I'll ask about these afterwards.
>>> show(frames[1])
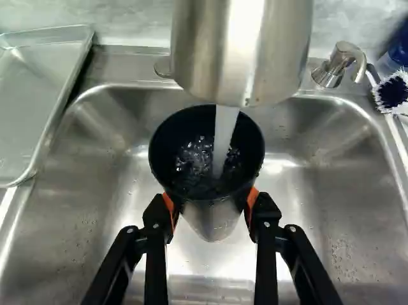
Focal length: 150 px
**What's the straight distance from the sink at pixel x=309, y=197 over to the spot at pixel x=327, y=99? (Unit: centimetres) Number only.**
24.4

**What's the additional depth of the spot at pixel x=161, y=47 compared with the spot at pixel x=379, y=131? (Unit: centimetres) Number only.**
5.8

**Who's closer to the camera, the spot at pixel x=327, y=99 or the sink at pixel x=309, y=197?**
spot at pixel x=327, y=99

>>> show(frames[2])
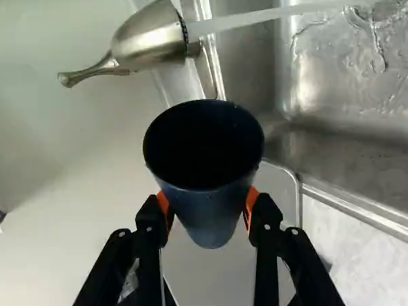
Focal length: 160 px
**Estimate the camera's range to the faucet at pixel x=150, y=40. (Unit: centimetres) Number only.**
13.7

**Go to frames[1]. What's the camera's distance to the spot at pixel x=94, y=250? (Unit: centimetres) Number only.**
32.2

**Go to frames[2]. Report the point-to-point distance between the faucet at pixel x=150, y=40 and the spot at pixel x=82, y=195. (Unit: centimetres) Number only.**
44.1

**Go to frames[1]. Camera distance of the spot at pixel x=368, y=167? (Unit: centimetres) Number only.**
27.2

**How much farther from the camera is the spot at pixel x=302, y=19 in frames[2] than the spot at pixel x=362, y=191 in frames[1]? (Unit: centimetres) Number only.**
8.2

